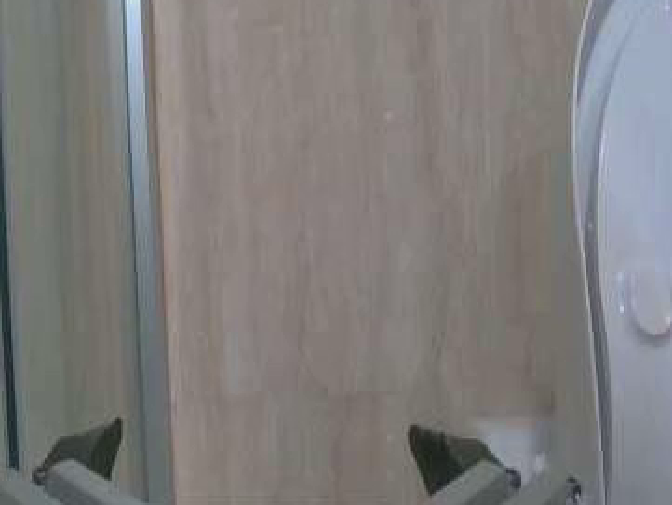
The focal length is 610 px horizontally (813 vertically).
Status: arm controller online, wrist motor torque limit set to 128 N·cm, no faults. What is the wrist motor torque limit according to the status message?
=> The wrist motor torque limit is 128 N·cm.
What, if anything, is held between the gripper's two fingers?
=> The gripper is not holding anything.
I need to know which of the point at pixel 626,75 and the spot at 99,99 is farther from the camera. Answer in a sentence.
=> Seen from the camera, of the point at pixel 626,75 and the spot at 99,99 the further one is the spot at 99,99.
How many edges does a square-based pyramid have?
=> A square-based pyramid has eight edges.
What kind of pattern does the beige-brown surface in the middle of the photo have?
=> It has a streaky wood-grain pattern.
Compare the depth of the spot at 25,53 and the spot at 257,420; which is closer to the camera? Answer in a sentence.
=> Of the spot at 25,53 and the spot at 257,420, the one in front from the camera's view is the spot at 25,53.
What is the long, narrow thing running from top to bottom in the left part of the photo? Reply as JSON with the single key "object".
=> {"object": "silver-grey metal-looking strip"}
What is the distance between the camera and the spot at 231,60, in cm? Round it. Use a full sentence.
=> The camera's distance to the spot at 231,60 comes out to 81 cm.
